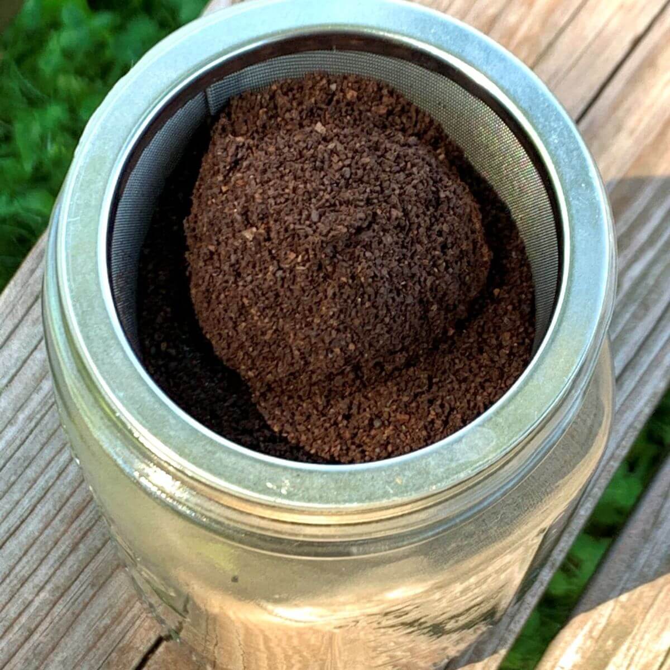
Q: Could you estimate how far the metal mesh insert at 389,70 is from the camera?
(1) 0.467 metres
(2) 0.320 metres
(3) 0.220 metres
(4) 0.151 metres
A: (3) 0.220 metres
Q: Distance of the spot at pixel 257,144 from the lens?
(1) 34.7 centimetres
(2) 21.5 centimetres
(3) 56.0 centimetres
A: (2) 21.5 centimetres
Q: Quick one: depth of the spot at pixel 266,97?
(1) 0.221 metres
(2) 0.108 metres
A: (1) 0.221 metres
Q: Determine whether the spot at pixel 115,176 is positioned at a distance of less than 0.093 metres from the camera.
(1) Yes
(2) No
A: (2) No
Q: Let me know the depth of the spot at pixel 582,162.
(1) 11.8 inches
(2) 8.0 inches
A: (2) 8.0 inches
